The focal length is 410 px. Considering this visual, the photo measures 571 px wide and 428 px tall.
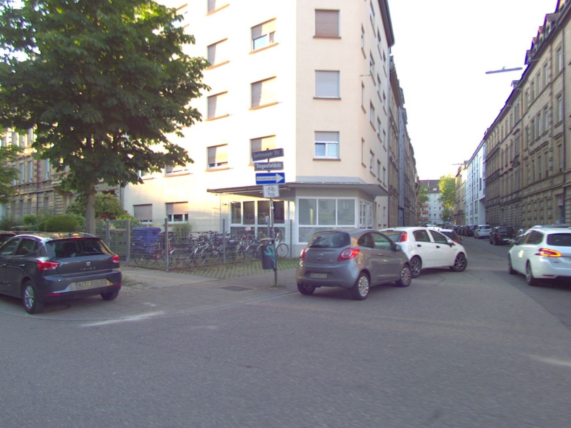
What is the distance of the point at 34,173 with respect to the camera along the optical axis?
38412 millimetres

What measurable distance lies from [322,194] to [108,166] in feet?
36.4

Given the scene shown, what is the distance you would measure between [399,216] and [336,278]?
42.2m

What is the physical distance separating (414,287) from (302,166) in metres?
9.65

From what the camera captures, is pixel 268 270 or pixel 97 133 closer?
pixel 97 133

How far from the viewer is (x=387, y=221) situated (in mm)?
33761

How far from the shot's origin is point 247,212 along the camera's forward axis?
79.6ft

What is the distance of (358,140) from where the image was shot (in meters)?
19.8

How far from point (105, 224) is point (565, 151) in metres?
29.2

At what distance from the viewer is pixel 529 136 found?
37.9 meters

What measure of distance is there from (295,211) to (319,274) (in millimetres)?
10270

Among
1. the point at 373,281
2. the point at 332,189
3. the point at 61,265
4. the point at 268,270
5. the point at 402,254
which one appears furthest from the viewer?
the point at 332,189

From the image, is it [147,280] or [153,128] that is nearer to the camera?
[153,128]

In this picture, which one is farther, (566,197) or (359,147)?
(566,197)

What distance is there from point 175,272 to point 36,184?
104ft

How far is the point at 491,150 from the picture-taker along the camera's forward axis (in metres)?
61.6

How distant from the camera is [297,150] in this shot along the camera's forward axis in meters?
19.0

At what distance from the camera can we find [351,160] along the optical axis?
19242 mm

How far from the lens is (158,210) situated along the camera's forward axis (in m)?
25.7

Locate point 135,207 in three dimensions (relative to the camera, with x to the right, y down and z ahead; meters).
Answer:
(-10.08, -0.44, 27.63)

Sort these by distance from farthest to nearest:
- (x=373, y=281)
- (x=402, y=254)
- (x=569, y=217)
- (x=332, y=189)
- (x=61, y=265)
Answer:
1. (x=569, y=217)
2. (x=332, y=189)
3. (x=402, y=254)
4. (x=373, y=281)
5. (x=61, y=265)

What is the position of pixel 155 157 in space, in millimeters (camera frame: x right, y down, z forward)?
(-3636, -1537, 11500)

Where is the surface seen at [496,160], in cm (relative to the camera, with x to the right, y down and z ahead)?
(2839, -691, 5616)
